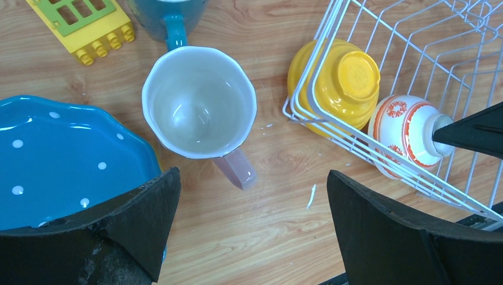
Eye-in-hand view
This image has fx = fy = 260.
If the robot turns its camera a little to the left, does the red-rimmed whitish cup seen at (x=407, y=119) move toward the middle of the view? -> No
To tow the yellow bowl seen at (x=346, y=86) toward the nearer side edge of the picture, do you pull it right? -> Yes
